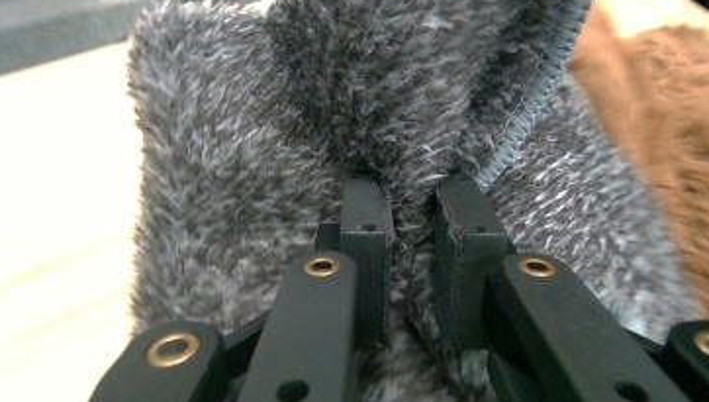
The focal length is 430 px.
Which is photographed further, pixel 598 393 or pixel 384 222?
pixel 384 222

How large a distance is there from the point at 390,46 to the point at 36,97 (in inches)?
12.57

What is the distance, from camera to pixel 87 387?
0.206 m

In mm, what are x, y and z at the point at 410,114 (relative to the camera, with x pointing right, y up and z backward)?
(13, 19, -96)

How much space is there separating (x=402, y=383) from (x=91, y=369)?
18.4 cm

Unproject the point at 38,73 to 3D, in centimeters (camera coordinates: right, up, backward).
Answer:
(-23.0, 9.3, -32.3)

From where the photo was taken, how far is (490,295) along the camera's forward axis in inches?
3.12

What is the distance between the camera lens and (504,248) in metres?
0.082

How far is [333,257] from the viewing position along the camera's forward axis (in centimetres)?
7.8

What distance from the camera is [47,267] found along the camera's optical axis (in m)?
0.239

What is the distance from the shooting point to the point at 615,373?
0.166 ft

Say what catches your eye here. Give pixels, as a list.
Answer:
- grey cloth [257,142]

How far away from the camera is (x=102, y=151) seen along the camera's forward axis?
28.4 centimetres

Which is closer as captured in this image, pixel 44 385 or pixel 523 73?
pixel 523 73

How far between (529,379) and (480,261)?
0.075ft

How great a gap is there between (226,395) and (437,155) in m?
0.066

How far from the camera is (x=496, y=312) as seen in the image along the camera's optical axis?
77mm

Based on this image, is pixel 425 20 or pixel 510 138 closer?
pixel 425 20
